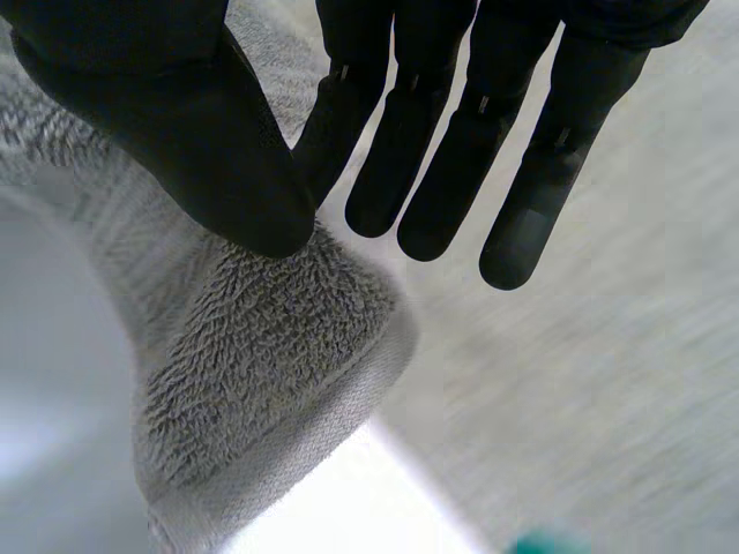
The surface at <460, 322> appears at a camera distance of 21.1 in.
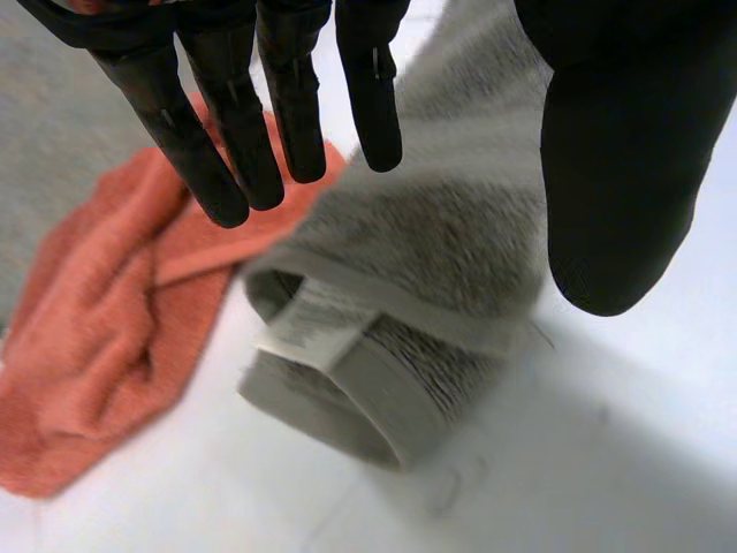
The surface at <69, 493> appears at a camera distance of 9.9 in.
